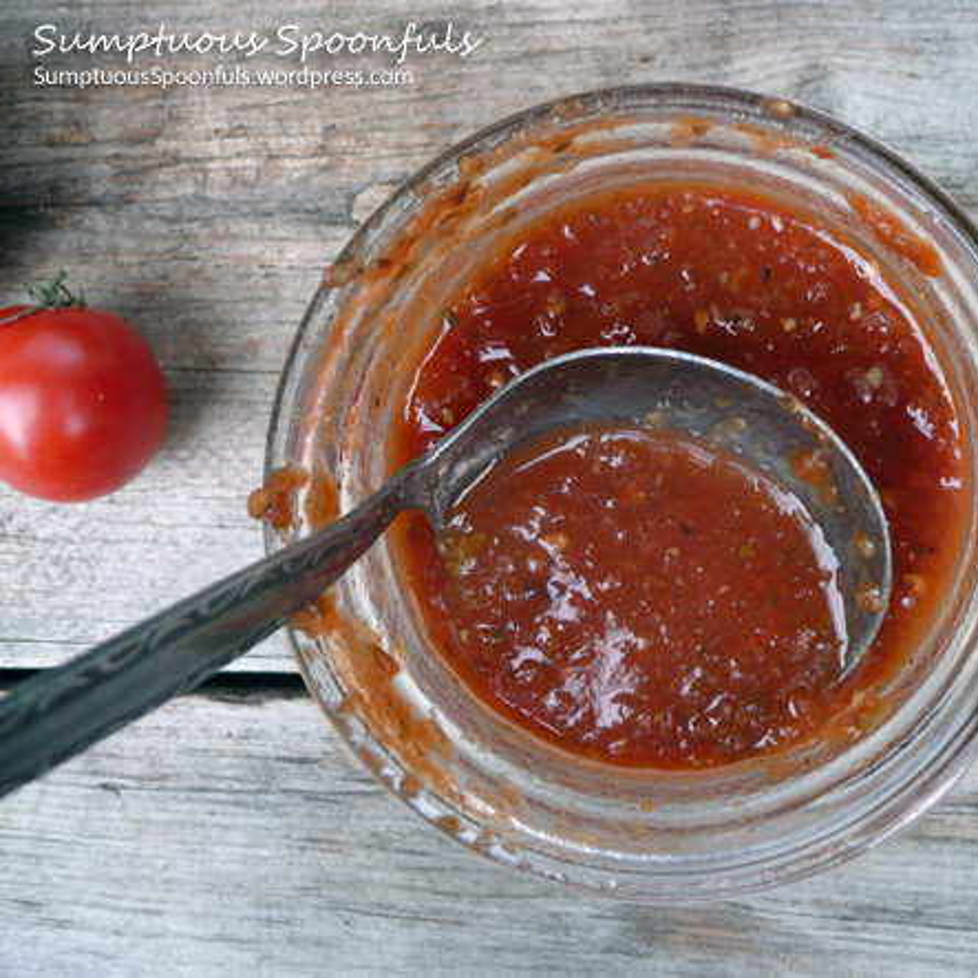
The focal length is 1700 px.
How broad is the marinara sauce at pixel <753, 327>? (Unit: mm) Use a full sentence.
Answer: The real-world width of the marinara sauce at pixel <753, 327> is close to 64 mm.
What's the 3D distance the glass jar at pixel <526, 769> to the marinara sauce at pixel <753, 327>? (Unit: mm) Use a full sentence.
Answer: The estimated distance from the marinara sauce at pixel <753, 327> to the glass jar at pixel <526, 769> is 56 mm.
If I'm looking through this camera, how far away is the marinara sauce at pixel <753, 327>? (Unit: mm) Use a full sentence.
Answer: The camera sees the marinara sauce at pixel <753, 327> at a depth of 183 mm.
